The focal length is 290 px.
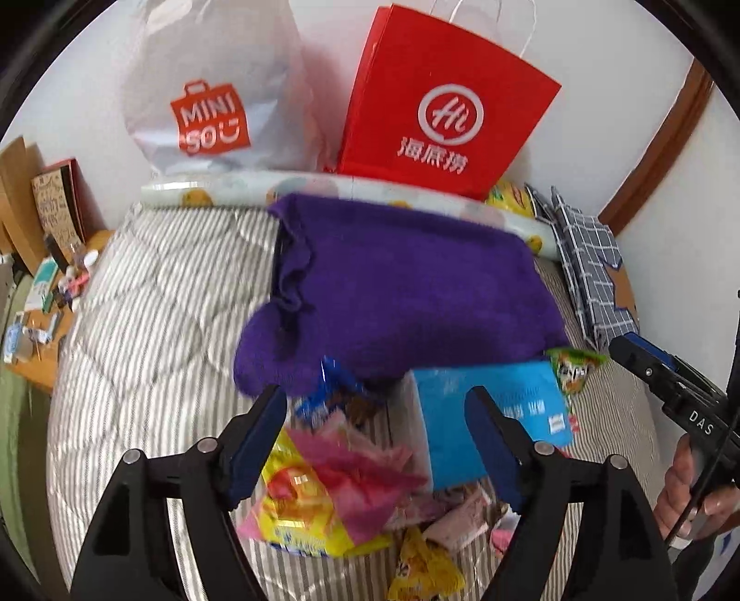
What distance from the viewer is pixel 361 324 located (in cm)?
26.4

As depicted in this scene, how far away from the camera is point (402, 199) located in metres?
0.329

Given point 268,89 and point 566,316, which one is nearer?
point 268,89

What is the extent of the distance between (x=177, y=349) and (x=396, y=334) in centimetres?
20.3

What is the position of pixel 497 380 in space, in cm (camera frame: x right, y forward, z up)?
(9.5, 20.5, -5.2)

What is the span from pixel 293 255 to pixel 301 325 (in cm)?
7.1

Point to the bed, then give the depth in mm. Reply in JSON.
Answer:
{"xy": [139, 324], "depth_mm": 199}

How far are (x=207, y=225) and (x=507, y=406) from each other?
35.6 centimetres

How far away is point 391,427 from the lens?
222 millimetres

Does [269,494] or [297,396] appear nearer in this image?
[269,494]

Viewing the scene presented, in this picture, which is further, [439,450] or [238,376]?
[238,376]

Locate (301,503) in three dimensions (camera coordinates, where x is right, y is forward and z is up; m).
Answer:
(-0.039, 0.123, -0.099)

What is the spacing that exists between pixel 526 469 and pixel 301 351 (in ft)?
0.647

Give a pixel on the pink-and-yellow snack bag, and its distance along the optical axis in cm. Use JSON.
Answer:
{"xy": [324, 490], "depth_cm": 12.9}

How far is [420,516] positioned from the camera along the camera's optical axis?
0.161 meters

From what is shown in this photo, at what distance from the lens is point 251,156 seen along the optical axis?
269mm

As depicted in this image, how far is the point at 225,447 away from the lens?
6.7cm

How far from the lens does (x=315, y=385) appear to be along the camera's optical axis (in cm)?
19.4

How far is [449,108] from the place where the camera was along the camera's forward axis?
10.65 inches
